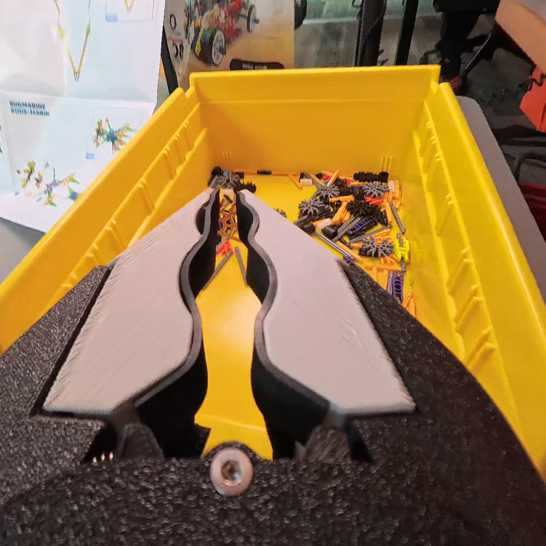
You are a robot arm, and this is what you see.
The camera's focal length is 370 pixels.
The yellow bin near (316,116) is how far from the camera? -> It's about 334 millimetres away.
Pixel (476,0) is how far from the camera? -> It's about 1365 millimetres away.
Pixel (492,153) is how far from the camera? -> It's about 393 millimetres away.
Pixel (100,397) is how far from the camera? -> It's about 65 millimetres away.
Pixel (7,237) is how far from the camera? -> It's about 335 millimetres away.
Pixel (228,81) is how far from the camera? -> It's about 321 millimetres away.
